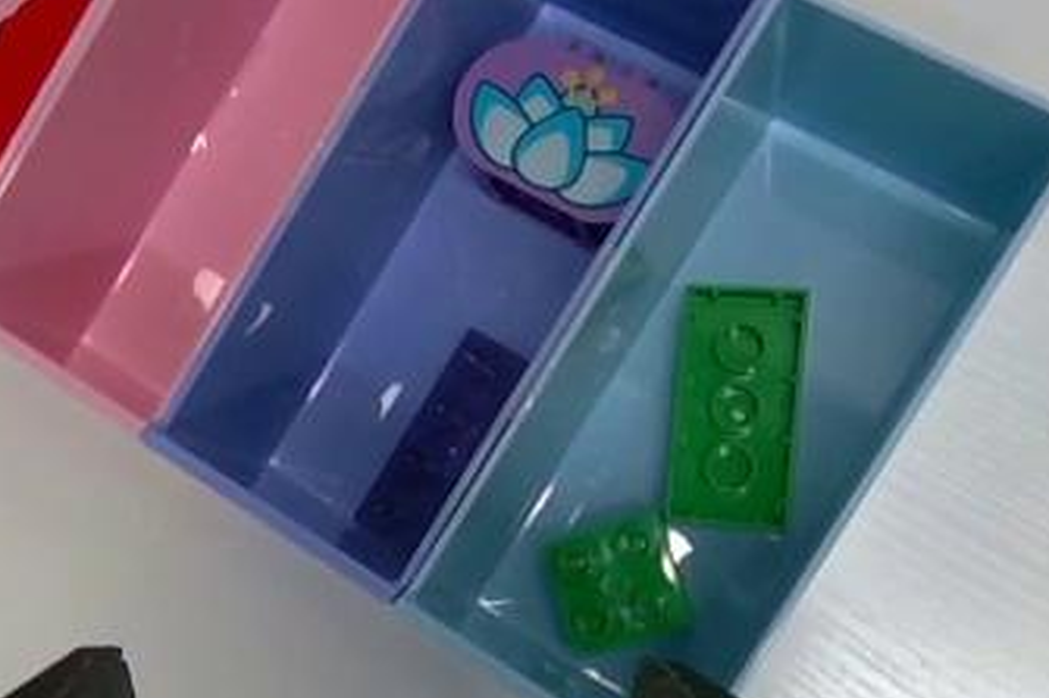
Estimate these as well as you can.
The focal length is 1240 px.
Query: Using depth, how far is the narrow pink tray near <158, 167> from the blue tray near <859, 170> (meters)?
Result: ~0.202 m
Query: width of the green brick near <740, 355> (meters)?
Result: ~0.031 m
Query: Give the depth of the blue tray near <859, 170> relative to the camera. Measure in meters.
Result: ~0.331 m
